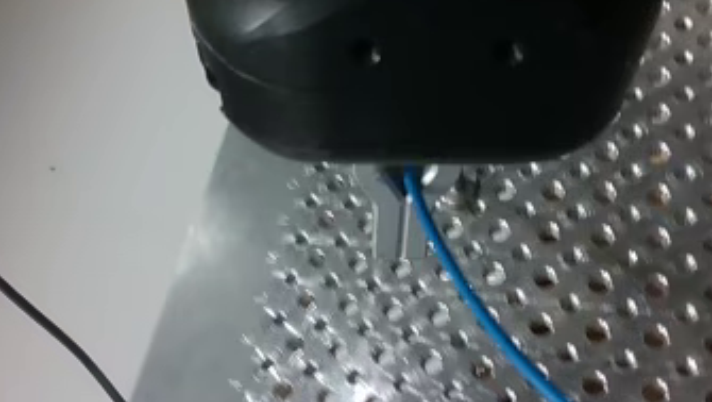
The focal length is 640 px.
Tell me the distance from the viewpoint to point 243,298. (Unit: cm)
29.8 centimeters
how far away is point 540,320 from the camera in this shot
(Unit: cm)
25.5 centimeters
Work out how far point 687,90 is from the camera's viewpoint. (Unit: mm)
281 millimeters
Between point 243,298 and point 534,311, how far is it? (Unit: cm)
13.0 centimeters
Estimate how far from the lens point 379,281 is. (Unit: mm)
285 millimeters
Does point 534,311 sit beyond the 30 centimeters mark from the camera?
no
